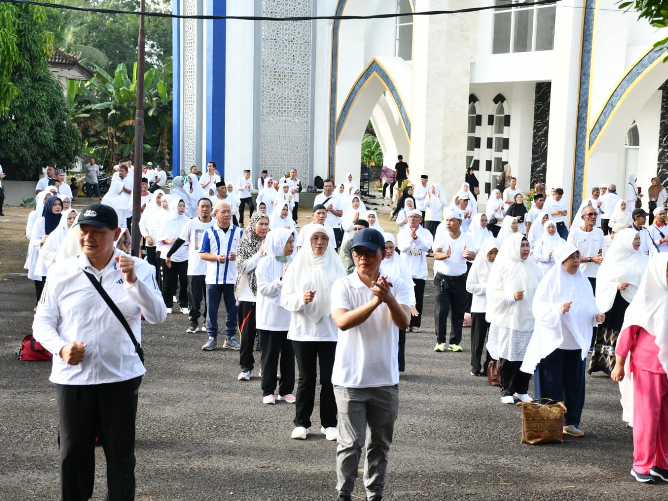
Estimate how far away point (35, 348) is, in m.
9.000
